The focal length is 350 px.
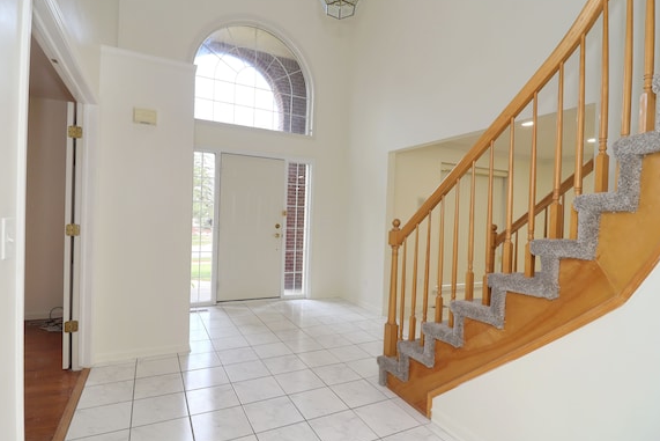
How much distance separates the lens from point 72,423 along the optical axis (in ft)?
6.22

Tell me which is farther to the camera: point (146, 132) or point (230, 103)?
point (230, 103)

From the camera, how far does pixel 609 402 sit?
1.33 metres

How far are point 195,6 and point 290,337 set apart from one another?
12.9 feet

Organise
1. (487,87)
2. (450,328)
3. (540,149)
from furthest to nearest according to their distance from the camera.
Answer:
(540,149)
(487,87)
(450,328)

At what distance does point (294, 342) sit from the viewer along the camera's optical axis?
130 inches

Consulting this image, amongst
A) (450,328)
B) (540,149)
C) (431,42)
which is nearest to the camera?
(450,328)

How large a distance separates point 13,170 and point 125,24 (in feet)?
11.8

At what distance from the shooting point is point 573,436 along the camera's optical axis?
4.67 ft

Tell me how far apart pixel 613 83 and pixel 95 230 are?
373 centimetres

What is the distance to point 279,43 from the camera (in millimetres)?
4803

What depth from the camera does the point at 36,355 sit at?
108 inches

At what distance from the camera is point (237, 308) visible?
4.36 meters

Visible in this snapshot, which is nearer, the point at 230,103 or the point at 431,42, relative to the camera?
the point at 431,42

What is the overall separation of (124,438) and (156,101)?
2.32 metres

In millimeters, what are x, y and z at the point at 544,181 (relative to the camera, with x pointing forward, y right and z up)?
(5302, 3150, 572)

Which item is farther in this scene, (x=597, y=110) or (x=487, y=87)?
(x=487, y=87)

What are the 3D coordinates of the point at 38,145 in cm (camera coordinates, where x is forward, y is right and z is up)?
(369, -308, 79)

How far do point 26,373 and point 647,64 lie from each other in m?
3.85

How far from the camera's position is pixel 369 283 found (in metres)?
4.60

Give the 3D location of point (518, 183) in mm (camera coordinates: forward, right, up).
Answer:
(5280, 2753, 537)

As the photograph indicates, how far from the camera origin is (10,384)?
3.66 ft

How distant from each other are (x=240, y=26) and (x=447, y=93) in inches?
110
